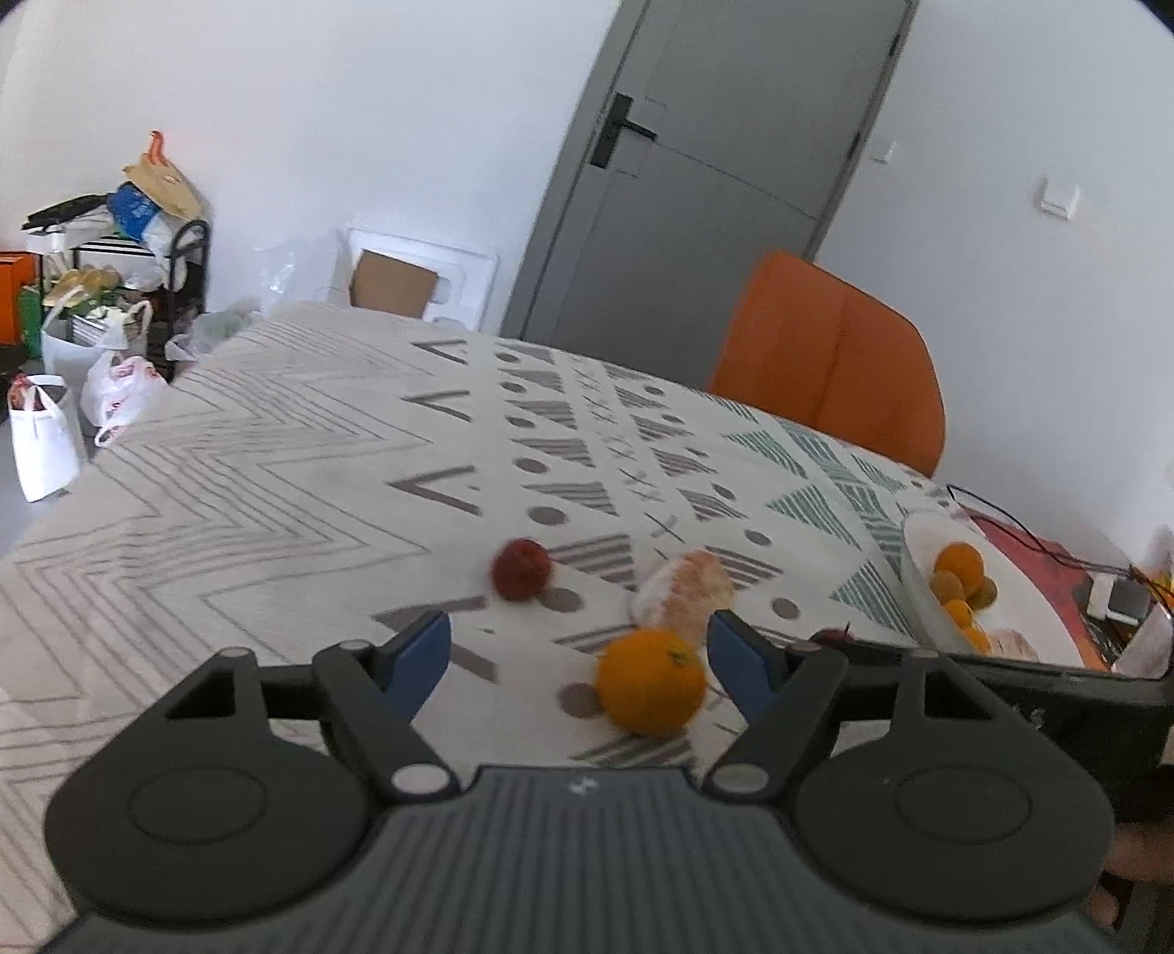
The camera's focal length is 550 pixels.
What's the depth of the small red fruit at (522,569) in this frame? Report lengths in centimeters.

21.0 centimeters.

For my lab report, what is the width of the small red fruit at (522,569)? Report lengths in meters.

0.024 meters.

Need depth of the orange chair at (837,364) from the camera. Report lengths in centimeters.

78.4 centimeters.

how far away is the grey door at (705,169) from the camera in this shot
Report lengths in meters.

1.388 meters.

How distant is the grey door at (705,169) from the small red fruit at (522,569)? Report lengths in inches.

62.3 inches.

